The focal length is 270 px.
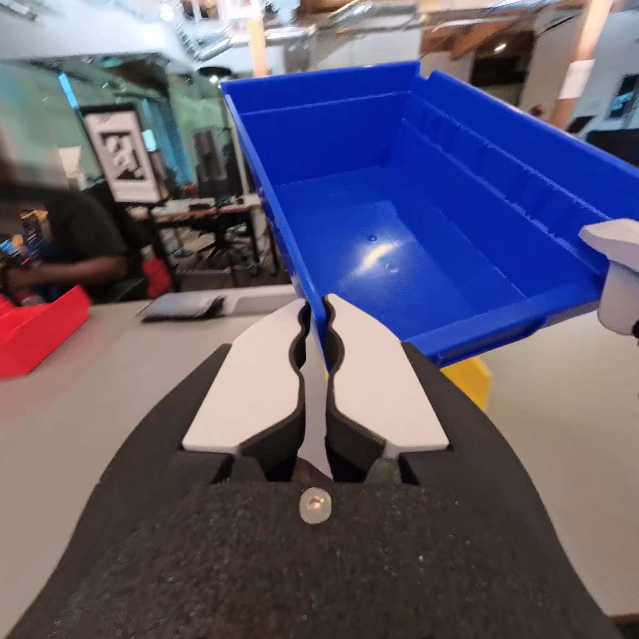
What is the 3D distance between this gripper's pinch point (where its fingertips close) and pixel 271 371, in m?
0.067

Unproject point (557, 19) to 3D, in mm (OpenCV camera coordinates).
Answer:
(4163, -5253, 4693)

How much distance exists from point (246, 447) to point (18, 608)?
43.5 cm

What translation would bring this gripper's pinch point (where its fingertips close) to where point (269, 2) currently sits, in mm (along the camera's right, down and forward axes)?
(-644, -4104, 3336)

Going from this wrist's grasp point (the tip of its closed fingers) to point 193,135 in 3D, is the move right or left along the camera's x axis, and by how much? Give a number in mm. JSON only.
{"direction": "left", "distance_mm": 847}

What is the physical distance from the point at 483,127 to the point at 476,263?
11.8cm

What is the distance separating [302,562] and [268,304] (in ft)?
2.460

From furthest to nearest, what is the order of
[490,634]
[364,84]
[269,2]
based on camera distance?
[269,2] > [364,84] > [490,634]

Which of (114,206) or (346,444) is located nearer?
(346,444)

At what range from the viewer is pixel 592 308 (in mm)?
182

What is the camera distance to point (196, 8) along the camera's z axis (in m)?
3.884

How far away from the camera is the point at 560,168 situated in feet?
0.629

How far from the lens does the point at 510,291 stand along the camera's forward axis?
0.777 ft

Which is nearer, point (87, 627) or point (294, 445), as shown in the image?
point (87, 627)

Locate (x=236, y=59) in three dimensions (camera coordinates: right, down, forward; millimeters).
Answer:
(-1438, -4504, 4643)

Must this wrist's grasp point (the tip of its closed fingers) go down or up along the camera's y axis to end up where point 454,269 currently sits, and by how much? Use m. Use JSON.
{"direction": "up", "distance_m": 0.038}

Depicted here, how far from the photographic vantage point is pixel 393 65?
282mm

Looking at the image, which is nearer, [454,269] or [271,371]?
[271,371]

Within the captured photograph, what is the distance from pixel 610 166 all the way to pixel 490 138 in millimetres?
95

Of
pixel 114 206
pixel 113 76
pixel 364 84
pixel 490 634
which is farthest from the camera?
pixel 113 76

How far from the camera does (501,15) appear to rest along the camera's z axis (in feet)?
14.314

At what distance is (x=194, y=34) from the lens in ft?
13.549

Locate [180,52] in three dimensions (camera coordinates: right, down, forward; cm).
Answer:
(-220.4, -424.2, 425.3)

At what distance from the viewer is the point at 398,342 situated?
0.095m

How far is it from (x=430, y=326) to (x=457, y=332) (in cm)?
7.3

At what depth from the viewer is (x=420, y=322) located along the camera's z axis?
0.726 ft

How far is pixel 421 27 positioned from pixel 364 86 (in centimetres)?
662.5
